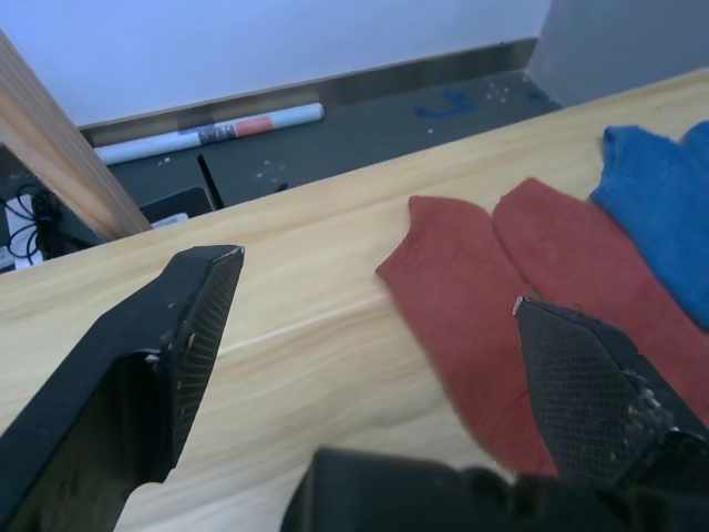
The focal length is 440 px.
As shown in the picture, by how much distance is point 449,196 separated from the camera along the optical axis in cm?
30.3

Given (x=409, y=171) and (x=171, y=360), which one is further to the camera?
(x=409, y=171)

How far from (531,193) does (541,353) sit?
0.717 ft

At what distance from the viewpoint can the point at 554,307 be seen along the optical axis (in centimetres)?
9.7

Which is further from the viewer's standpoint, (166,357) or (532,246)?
(532,246)

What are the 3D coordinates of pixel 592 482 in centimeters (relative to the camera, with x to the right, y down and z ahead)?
(3.9, 3.6, 7.2)

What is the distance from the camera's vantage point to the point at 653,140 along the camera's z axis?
1.010ft

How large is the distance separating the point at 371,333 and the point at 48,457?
20.1 centimetres

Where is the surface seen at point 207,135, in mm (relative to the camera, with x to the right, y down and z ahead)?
(-409, -362, 1170)

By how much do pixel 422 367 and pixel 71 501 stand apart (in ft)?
0.636

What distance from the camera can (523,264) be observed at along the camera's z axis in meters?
0.262

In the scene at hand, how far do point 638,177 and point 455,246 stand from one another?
0.145 m

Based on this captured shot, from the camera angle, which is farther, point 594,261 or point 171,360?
point 594,261

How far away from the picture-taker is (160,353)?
0.204 ft

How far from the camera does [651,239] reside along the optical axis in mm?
280

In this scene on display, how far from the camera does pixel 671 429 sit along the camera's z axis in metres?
0.060

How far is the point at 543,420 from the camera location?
9.0 centimetres
